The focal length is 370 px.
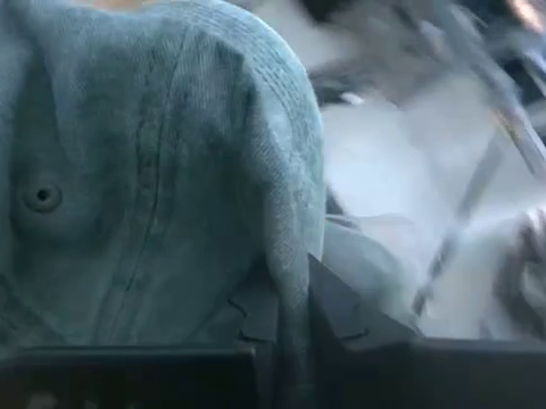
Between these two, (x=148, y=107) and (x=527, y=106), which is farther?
(x=527, y=106)

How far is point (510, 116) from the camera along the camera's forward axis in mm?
3260

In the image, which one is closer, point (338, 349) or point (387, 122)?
point (338, 349)

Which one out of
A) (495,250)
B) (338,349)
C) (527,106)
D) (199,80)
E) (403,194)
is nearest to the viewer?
(338,349)

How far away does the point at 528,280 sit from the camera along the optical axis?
282.7 centimetres

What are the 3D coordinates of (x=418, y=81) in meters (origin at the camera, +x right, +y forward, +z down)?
(0.872, 2.292, -0.747)

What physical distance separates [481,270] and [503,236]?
51.7 cm

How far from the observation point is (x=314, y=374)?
7.7 centimetres

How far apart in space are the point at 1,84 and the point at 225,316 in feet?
0.338

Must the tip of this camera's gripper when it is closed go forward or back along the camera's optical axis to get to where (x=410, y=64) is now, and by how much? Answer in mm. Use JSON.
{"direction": "forward", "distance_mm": 2125}

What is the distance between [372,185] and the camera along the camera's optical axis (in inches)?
78.19

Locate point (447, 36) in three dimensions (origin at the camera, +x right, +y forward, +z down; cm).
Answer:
(98.8, 216.1, -95.5)

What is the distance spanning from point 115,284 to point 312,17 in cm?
211.5

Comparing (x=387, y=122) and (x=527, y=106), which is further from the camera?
(x=527, y=106)

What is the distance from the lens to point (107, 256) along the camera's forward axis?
121 millimetres

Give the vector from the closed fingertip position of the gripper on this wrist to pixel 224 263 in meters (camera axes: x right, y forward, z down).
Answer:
(-0.019, 0.008, 0.000)

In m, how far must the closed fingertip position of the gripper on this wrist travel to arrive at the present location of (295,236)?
0.025

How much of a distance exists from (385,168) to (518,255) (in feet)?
5.302

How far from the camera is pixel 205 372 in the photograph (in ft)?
0.113

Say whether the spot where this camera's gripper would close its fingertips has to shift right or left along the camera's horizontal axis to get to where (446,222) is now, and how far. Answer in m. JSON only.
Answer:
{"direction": "right", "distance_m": 1.086}

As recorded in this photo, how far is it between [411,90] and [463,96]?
912mm

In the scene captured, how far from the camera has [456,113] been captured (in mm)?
2880

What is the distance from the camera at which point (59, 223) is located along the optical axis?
117 millimetres

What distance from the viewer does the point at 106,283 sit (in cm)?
12.1

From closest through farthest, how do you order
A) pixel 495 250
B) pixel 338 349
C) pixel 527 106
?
1. pixel 338 349
2. pixel 495 250
3. pixel 527 106

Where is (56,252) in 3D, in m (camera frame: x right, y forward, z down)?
(-0.074, 0.120, 0.016)

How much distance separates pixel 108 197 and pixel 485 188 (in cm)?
329.4
